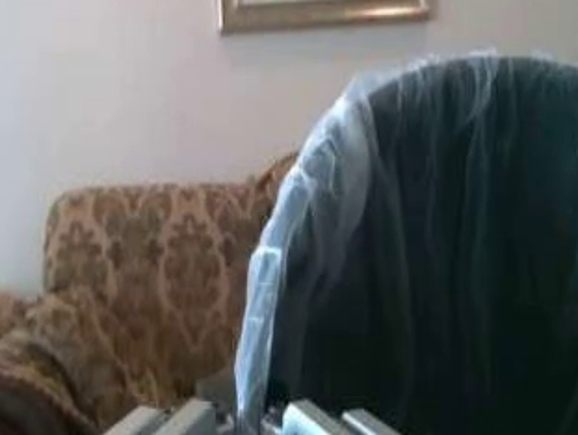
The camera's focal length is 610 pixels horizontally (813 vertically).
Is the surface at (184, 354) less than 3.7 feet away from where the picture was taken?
Nope
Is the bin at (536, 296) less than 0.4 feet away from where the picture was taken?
Nope
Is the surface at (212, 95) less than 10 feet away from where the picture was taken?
Yep
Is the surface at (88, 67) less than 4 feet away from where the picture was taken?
Nope
